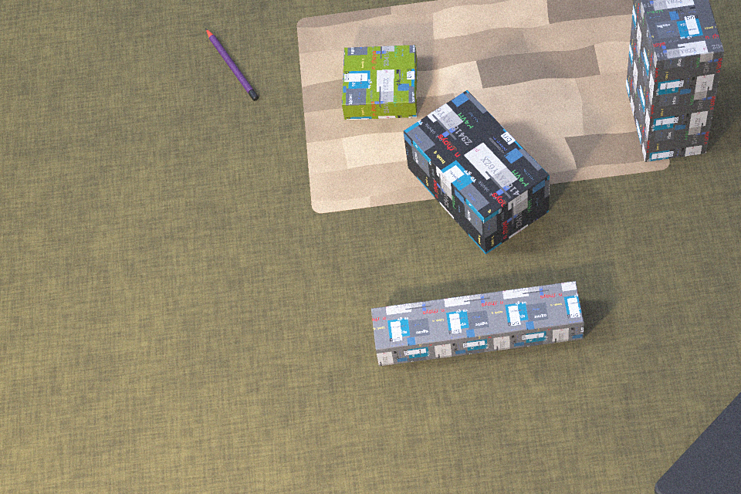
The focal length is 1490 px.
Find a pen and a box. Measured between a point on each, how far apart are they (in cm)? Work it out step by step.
Pen: at (232, 65), depth ≈ 159.4 cm
Box: at (478, 323), depth ≈ 137.9 cm
Offset across the image ≈ 36.2 cm
Depth offset = 159.4 - 137.9 = 21.5 cm
Straight-line distance = √(offset across the image² + depth offset²) = √(36.2² + 21.5²) = 42.1 cm
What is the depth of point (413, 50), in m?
1.55
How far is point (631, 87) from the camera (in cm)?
150.5
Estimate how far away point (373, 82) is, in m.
1.54
